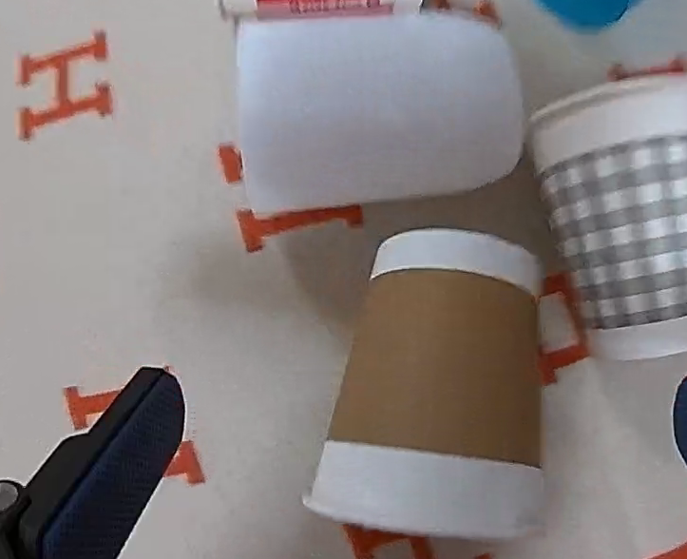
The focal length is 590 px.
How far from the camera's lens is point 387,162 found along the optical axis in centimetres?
18.2

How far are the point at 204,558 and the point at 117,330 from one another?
0.298 feet

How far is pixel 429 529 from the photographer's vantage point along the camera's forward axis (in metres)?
0.134

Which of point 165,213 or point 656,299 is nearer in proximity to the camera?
point 656,299

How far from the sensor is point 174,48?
0.232 meters

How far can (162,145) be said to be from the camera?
0.737 ft

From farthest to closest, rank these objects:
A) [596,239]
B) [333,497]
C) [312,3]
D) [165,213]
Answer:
[165,213]
[312,3]
[596,239]
[333,497]

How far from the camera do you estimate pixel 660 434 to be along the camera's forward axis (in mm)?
205

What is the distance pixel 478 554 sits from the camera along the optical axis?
0.649 ft

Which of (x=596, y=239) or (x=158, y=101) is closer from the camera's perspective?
(x=596, y=239)

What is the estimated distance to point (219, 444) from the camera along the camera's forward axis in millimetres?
205

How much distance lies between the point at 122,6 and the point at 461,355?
0.215m

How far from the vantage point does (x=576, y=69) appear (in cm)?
23.3

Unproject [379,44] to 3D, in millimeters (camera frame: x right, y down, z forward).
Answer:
(10, -73, 172)

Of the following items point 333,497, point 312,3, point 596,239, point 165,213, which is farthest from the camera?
point 165,213

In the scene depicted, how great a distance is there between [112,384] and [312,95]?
129 mm

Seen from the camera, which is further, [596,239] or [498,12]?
[498,12]

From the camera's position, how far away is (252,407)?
20.8cm

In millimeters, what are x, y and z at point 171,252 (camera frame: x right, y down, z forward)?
(-66, -9, 217)

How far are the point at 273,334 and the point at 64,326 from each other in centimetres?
8.4

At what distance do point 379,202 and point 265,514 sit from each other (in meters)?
0.125

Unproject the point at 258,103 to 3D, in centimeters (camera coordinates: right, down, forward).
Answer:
(-2.6, -5.1, 16.7)

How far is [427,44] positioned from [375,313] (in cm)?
8.6
